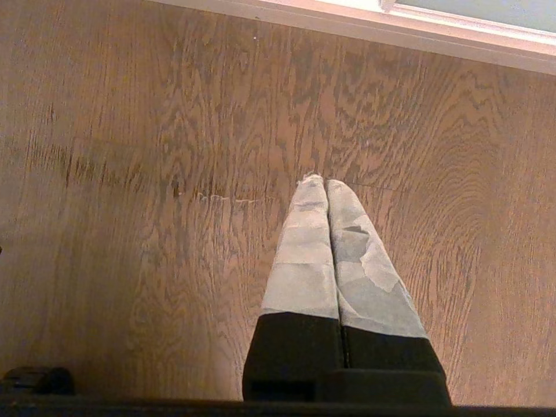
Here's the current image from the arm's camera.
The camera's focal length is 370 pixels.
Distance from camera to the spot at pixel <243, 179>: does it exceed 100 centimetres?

no

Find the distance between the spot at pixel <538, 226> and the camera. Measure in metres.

0.577 metres

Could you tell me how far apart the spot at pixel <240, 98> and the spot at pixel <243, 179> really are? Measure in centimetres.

12.4 centimetres

